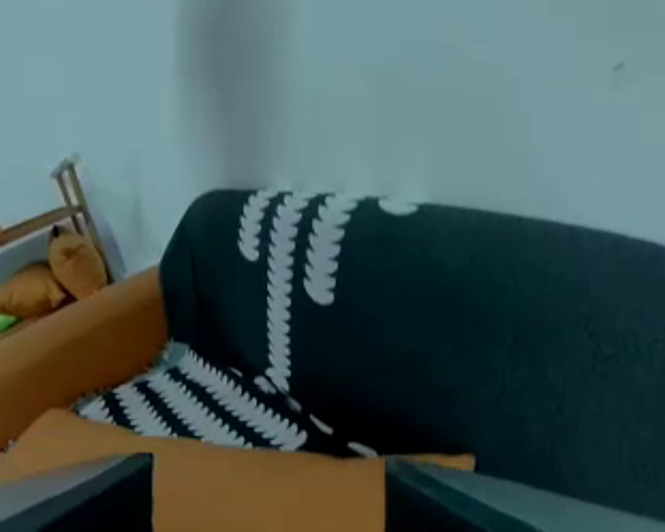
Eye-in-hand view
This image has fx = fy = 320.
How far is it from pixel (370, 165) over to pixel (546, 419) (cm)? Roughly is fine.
29 cm
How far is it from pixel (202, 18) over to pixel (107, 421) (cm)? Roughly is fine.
64 cm
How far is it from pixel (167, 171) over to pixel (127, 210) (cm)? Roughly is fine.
35 cm
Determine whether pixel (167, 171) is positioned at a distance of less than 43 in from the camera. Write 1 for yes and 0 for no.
1
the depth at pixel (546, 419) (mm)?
238 mm
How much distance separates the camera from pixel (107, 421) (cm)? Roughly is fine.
39 cm
